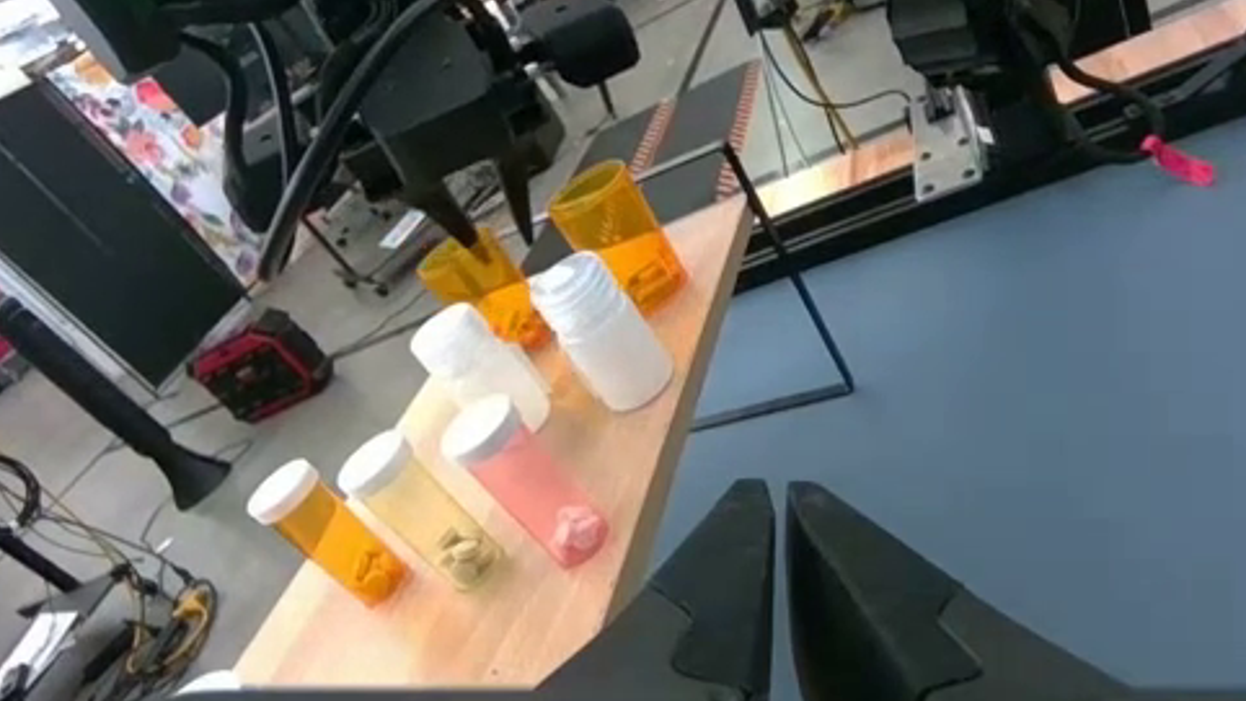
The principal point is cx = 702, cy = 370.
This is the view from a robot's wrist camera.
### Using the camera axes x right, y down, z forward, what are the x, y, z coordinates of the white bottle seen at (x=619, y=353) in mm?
(-33, -7, 335)

